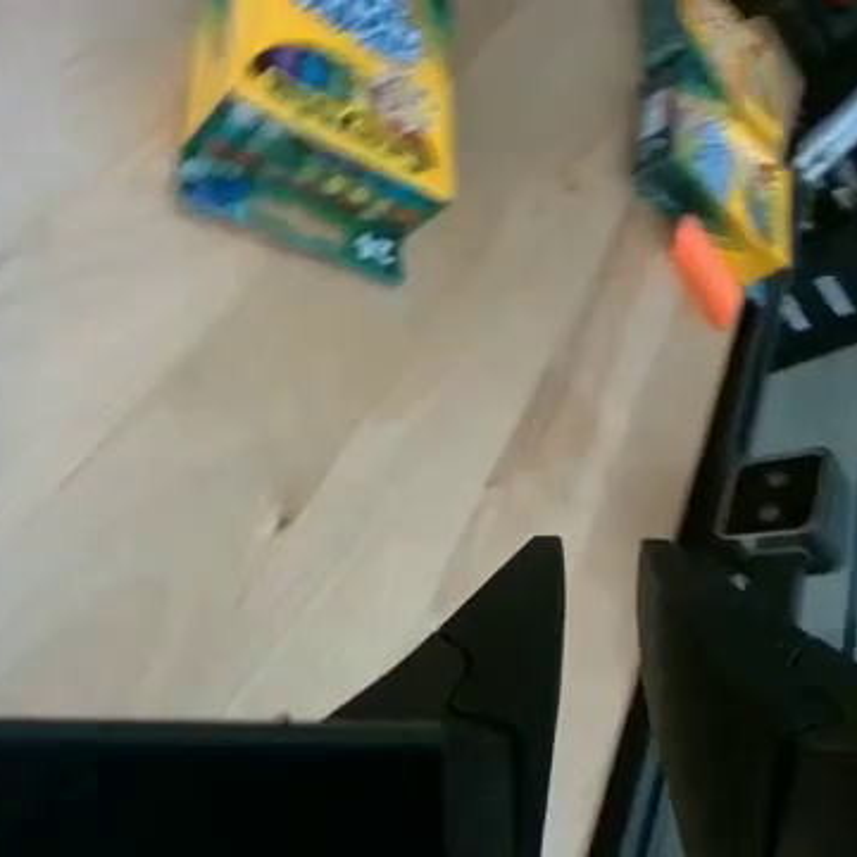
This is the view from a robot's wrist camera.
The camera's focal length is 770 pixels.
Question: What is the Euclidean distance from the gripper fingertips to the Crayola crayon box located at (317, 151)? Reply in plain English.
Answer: 5.9 inches in a straight line.

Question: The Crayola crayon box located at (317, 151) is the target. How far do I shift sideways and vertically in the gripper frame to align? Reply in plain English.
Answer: It's 2.6 inches left and 2.2 inches up in the gripper's frame.

